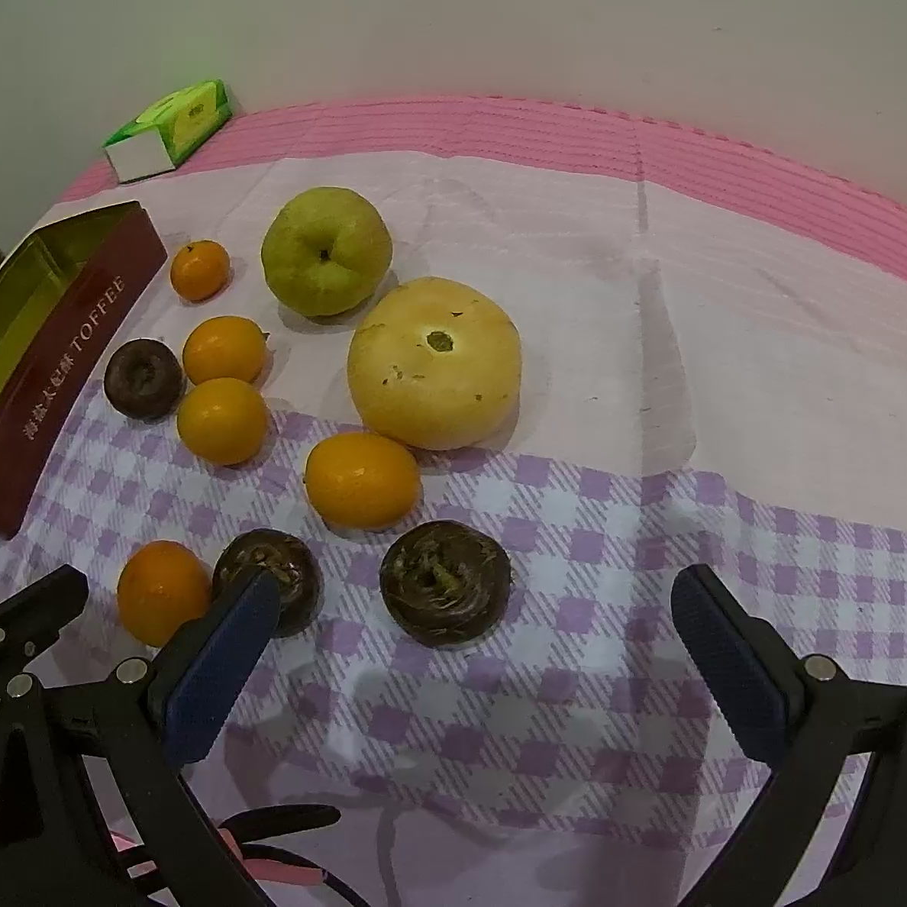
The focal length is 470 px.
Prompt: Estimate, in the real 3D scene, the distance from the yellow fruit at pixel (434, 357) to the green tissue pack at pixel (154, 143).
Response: 44.9 centimeters.

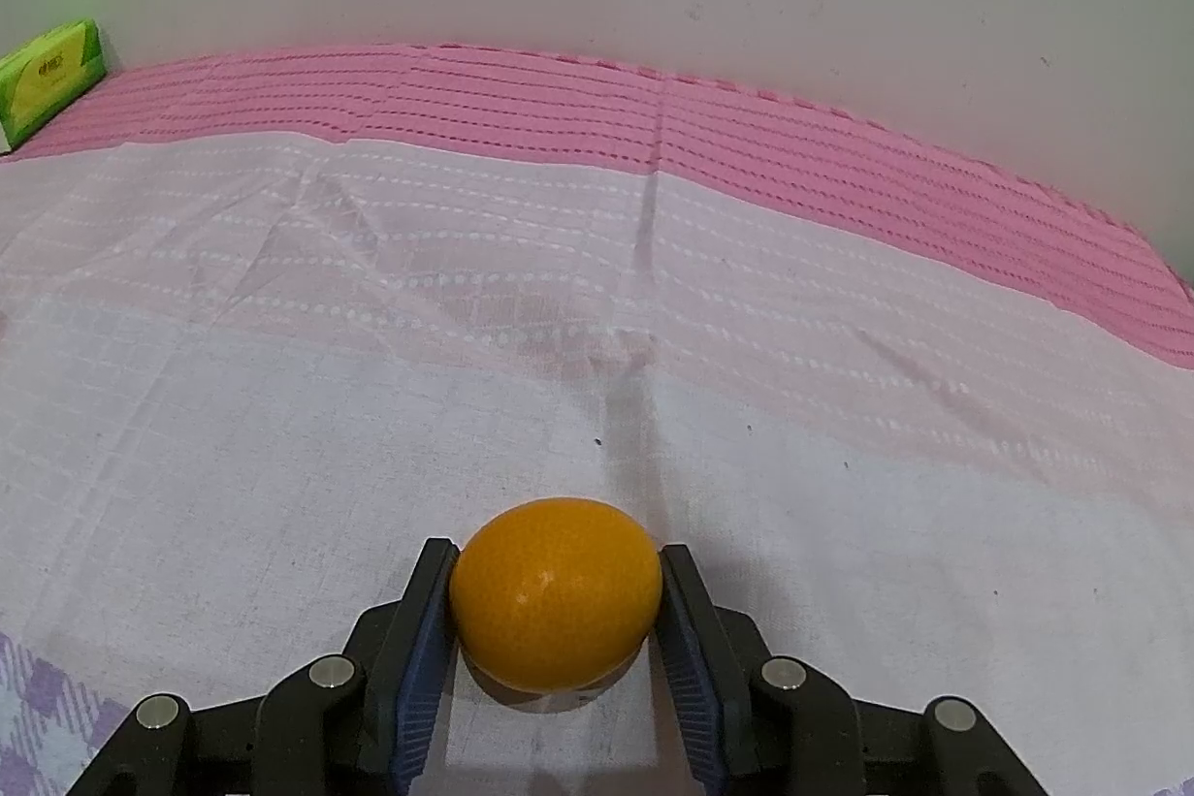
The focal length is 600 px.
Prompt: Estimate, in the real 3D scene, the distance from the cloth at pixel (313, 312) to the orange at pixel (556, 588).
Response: 12.4 centimeters.

